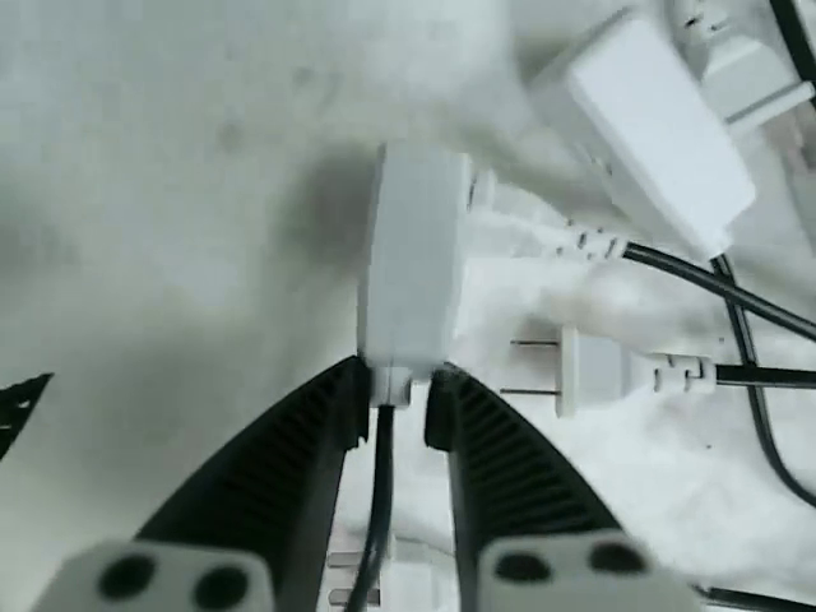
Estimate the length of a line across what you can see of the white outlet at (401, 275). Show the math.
Physical size: about 2.3 cm
Opposite edges: (363, 270), (460, 284)
Size in the image = sqrt((460 - 363)^2 + (284 - 270)^2) = 98 px
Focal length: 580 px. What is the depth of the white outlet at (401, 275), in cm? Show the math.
Distance from the camera = focal length * physical size / size in the image = 580 * 2.3 / 98 = 13.6 cm
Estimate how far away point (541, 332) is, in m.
0.16
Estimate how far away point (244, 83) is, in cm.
15.1
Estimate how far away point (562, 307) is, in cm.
15.8
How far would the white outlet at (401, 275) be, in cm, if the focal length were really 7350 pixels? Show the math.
Distance from the camera = focal length * physical size / size in the image = 7350 * 2.3 / 98 = 172.5 cm
